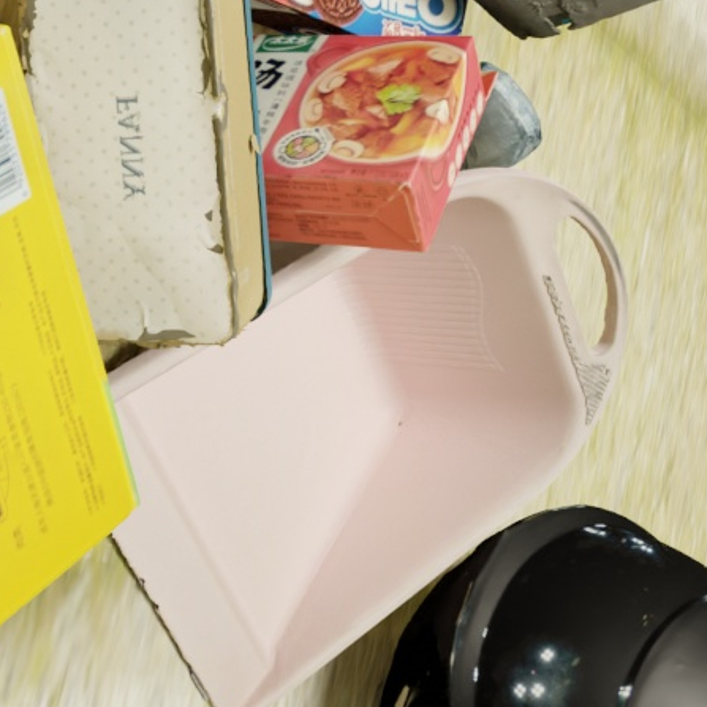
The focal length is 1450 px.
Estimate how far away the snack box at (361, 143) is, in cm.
66.7
